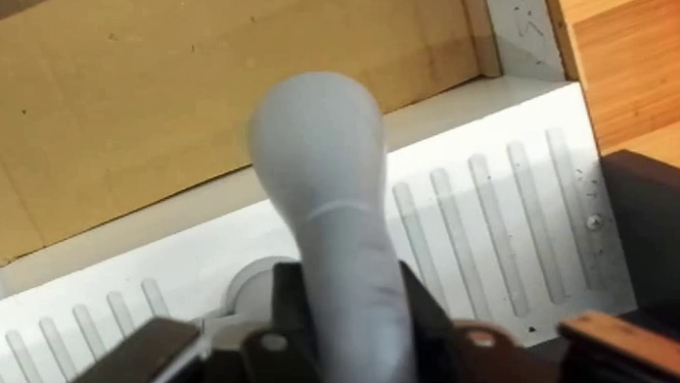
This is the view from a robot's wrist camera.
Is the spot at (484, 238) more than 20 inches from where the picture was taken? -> No.
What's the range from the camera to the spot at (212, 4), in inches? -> ~16 inches.
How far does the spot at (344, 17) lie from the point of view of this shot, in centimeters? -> ~41 centimeters.
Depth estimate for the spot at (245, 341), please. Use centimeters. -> ~12 centimeters.
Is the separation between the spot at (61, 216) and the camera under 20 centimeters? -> No.
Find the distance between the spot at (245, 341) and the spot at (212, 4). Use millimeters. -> ~307 millimeters.
